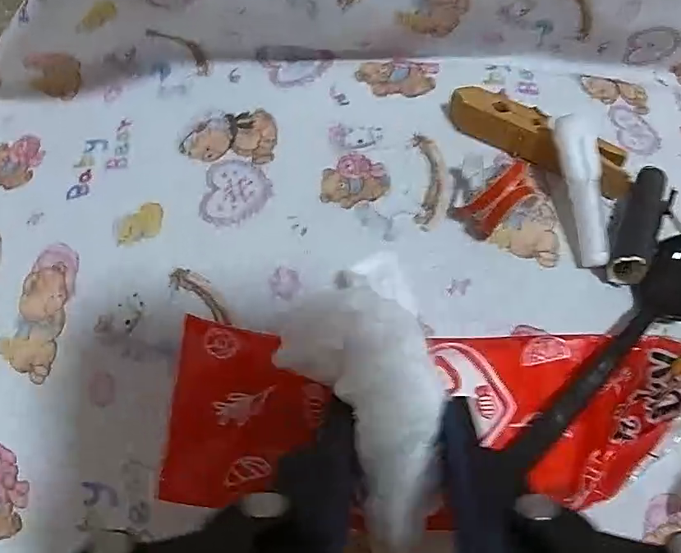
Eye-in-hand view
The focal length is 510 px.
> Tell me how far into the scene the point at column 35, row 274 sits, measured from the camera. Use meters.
0.151 m
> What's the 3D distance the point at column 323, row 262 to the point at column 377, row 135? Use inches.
2.2 in
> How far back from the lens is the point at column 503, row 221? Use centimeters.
16.1 cm
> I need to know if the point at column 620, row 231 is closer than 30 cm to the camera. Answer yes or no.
Yes
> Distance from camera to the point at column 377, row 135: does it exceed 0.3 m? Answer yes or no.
No
